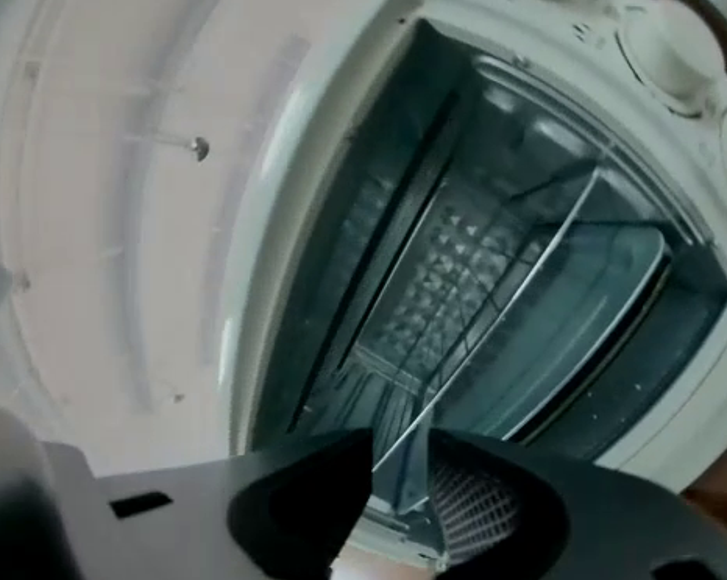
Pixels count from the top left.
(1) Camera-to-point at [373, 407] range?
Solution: approx. 29.8 cm
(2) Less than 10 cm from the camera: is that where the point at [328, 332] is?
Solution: nope
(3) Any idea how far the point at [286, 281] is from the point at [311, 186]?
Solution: approx. 4.4 cm
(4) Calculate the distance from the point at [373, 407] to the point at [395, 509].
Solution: approx. 13.5 cm
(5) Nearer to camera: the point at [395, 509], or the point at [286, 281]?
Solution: the point at [286, 281]
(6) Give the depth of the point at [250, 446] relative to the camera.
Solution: approx. 16.8 cm
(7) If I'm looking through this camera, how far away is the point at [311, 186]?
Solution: approx. 9.2 cm
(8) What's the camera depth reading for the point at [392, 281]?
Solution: approx. 34.5 cm
